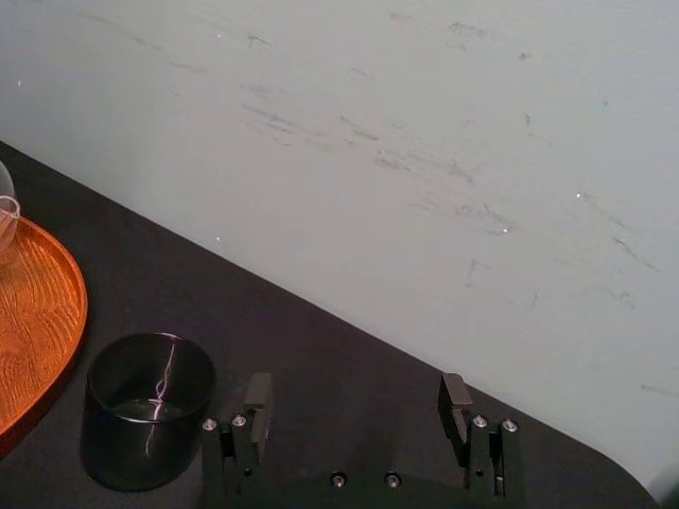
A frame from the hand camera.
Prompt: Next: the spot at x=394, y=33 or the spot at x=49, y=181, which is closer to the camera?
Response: The spot at x=394, y=33

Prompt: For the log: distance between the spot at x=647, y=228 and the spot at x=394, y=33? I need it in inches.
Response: 10.2 in

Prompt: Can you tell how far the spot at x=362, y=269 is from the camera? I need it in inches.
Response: 16.5 in

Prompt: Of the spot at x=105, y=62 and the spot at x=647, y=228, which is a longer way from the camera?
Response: The spot at x=105, y=62

